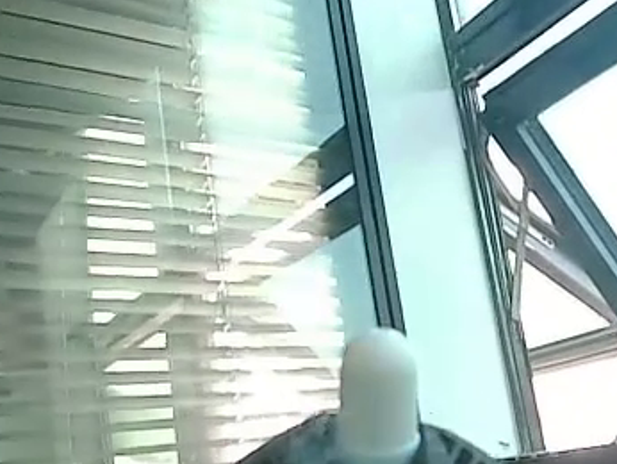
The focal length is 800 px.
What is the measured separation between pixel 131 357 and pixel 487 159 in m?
0.562

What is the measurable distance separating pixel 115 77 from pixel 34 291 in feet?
0.895

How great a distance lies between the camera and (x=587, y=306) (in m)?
1.256

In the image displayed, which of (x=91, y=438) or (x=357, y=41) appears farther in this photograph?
(x=357, y=41)

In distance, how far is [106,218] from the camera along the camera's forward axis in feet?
2.879

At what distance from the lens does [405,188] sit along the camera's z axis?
3.367 feet

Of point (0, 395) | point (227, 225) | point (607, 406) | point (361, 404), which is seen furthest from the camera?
point (607, 406)

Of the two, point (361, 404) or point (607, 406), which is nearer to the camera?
point (361, 404)

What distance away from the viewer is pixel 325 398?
896 millimetres

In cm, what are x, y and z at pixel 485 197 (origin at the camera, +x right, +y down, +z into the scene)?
(24.2, -4.9, 108.6)

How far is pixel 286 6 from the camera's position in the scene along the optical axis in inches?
42.93

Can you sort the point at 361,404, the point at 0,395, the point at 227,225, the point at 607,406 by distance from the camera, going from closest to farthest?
the point at 361,404 < the point at 0,395 < the point at 227,225 < the point at 607,406

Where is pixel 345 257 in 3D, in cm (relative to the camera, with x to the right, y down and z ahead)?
(4.4, 3.1, 97.4)

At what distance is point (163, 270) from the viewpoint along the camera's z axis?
875 millimetres

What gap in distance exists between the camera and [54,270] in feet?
2.729

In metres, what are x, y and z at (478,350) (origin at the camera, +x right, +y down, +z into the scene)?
(0.213, 0.149, 0.989)

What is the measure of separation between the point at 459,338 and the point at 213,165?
0.361m

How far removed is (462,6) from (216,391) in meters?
0.721

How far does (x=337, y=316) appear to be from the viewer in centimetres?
94.1

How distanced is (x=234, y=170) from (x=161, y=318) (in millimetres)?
207

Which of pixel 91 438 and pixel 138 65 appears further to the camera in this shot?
pixel 138 65

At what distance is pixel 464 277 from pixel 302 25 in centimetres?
39.4

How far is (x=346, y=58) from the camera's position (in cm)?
108.3
